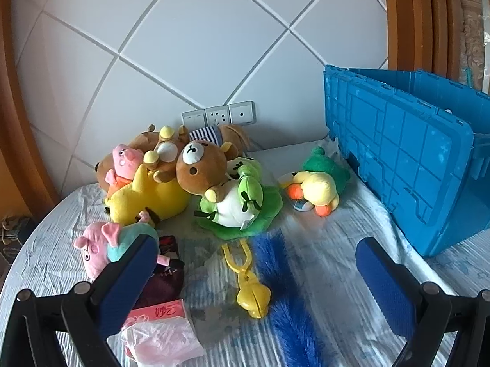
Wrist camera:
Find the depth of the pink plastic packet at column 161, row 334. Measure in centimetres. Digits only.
25.6
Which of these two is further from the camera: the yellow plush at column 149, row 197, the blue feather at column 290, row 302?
yellow plush
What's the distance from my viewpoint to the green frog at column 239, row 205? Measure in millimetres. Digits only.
474
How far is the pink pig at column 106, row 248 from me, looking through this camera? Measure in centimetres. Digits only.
38.6
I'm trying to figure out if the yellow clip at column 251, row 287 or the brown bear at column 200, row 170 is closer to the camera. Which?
yellow clip
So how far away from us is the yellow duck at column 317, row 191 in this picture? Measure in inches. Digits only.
19.9
